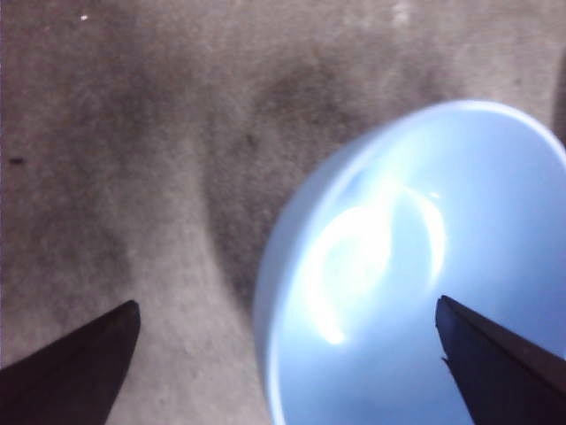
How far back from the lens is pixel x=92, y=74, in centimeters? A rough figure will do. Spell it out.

thirteen centimetres

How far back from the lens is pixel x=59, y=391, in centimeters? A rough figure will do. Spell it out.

nine centimetres

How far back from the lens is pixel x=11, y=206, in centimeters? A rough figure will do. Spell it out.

twelve centimetres

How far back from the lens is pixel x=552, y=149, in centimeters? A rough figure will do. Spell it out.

fourteen centimetres

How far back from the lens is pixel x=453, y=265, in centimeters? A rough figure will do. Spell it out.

eighteen centimetres

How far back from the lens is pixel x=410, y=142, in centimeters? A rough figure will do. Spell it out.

fifteen centimetres

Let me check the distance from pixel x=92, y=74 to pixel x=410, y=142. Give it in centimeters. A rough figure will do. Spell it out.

eleven centimetres

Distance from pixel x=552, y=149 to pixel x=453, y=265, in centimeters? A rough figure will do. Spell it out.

seven centimetres

